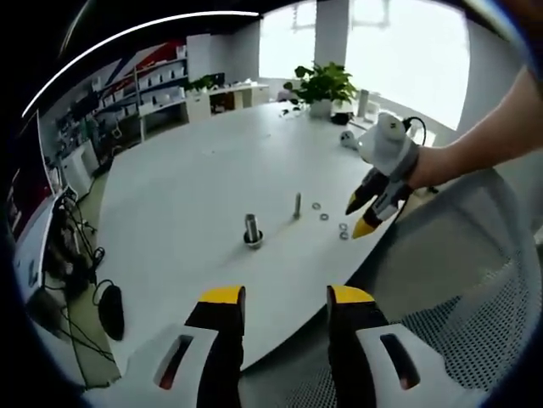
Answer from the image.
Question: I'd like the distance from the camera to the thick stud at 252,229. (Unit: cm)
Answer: 29.7 centimetres

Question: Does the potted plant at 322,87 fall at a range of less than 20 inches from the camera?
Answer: no

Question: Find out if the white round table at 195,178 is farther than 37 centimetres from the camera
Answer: yes

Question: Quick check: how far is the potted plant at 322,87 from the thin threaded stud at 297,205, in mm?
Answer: 818 millimetres

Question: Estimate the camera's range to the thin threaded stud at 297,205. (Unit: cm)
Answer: 36.4 centimetres

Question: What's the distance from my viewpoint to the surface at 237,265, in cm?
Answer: 29.6 centimetres

